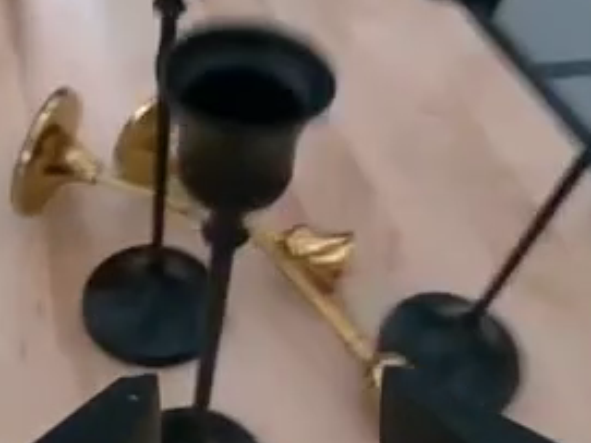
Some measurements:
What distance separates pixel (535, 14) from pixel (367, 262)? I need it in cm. Between pixel (535, 14) and pixel (367, 262), the distance is 210.5 centimeters.
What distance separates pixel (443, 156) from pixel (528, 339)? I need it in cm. Between pixel (443, 156) and pixel (528, 339), the distance is 13.2 centimeters.
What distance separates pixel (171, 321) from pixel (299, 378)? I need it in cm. Between pixel (171, 321) and pixel (299, 378), the distance is 6.4 centimeters.
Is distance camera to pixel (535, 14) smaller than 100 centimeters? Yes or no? no
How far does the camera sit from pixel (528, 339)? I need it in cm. The depth at pixel (528, 339) is 36.2 centimeters.
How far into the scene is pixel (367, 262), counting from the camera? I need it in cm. From the viewpoint of this photo, pixel (367, 262) is 37.6 centimeters away.
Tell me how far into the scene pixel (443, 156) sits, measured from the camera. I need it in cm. In this image, the depth of pixel (443, 156) is roughly 44.7 centimeters.
